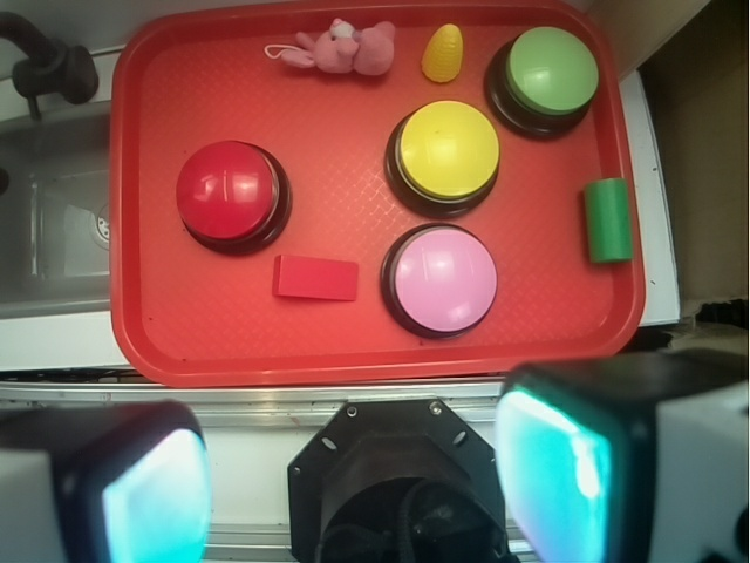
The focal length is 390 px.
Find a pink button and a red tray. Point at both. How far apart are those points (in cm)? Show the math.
Pink button: pixel (442, 278), depth ≈ 28.2 cm
Red tray: pixel (140, 340), depth ≈ 30.0 cm
Offset across the image ≈ 23.9 cm
Depth offset = 30.0 − 28.2 = 1.8 cm
Distance = √(offset across the image² + depth offset²) = √(23.9² + 1.8²) = 24.0 cm
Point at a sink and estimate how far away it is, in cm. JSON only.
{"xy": [59, 223], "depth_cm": 31.7}
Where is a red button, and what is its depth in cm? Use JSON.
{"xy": [231, 195], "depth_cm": 28.2}
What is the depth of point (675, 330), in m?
0.316
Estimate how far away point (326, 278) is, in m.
0.301
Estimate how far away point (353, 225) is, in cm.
31.1
